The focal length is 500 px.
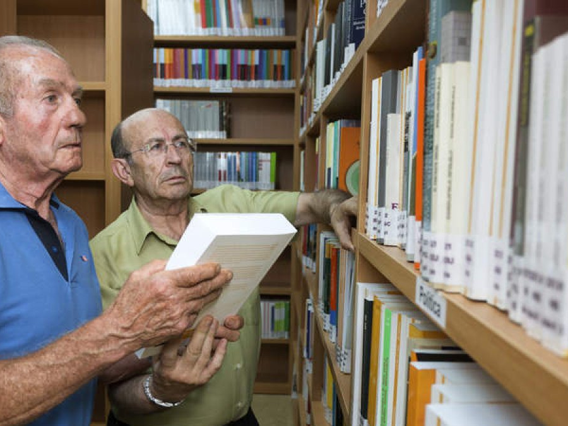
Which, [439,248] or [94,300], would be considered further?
[94,300]

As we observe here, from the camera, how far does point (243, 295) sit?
42.8 inches

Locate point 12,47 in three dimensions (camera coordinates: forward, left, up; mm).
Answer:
(1100, 619, 379)

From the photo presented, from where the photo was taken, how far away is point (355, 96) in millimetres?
1425

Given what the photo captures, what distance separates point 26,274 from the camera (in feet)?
3.34

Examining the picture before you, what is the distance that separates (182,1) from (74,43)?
5.42 ft

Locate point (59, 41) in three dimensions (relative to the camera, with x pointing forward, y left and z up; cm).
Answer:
(213, 99, 76)

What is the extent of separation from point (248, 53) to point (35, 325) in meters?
3.02

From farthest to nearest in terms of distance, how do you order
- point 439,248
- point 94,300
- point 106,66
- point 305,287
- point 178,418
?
point 305,287 → point 106,66 → point 178,418 → point 94,300 → point 439,248

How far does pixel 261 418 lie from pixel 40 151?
2706 mm

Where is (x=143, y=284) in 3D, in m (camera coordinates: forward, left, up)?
(0.86, 0.25, -0.13)

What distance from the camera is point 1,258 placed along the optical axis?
38.5 inches

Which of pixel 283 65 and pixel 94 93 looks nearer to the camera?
pixel 94 93

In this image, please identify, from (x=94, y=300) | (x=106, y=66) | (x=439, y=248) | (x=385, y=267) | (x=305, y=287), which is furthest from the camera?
(x=305, y=287)

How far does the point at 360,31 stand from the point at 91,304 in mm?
982

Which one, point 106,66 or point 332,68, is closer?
point 332,68

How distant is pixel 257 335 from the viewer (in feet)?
5.91

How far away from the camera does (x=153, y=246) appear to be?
1710mm

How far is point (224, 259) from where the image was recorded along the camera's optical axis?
2.83ft

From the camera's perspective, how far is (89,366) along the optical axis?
861 millimetres

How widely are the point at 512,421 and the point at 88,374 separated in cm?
69

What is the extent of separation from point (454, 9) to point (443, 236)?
0.78 feet

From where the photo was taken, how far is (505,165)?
43 cm
